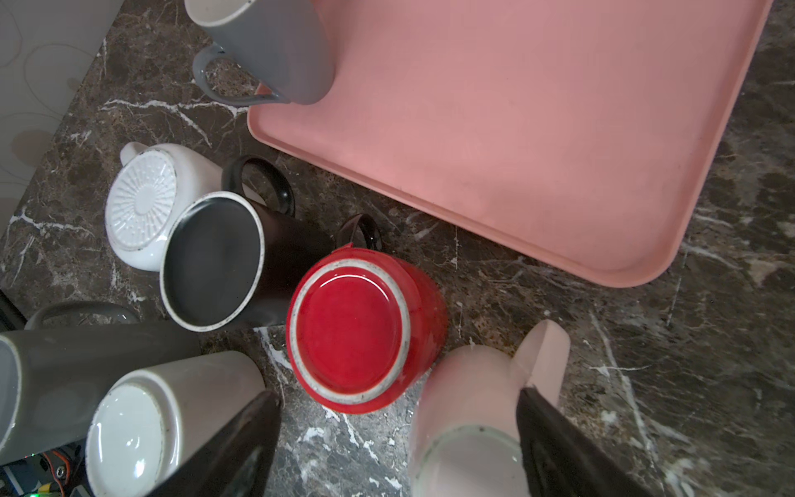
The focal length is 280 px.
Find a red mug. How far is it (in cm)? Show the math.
Pixel: (368, 309)
Endpoints: (307, 272), (414, 381)
Size in the image = sqrt((414 - 307)^2 + (381 - 272)^2) = 153 px
Physical size: about 7.9 cm
Depth = focal length * physical size / size in the image = 280 * 7.9 / 153 = 14.5 cm
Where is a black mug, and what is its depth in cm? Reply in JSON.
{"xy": [241, 251], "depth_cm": 16.3}
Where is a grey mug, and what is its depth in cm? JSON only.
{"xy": [269, 35], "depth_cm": 20.2}
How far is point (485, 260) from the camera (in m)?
0.216
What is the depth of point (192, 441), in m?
0.180
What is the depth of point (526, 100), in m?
0.226
